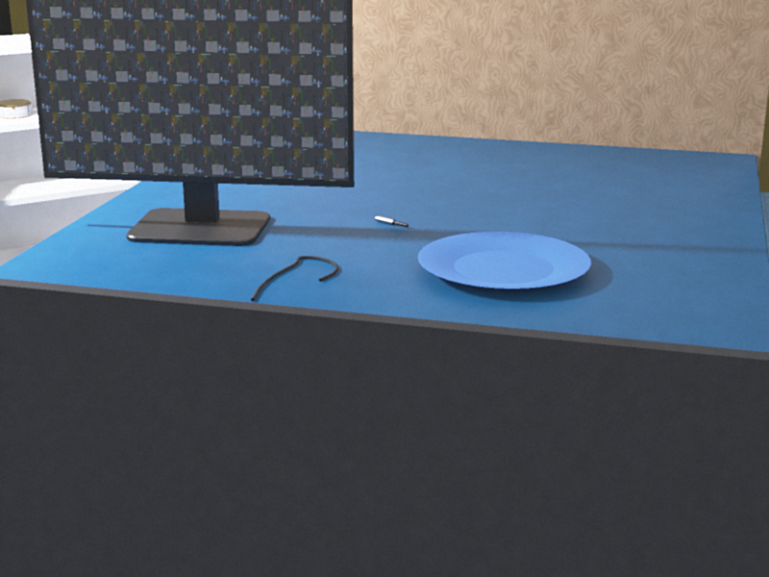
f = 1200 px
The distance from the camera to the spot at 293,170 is 6.6 feet.
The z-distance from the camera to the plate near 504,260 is 6.2 feet.
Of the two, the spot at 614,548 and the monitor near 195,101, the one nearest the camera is the spot at 614,548.
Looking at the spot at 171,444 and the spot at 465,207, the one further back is the spot at 465,207.
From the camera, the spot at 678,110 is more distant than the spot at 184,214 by 1.5 feet.
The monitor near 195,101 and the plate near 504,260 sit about 1.9 feet from each other.
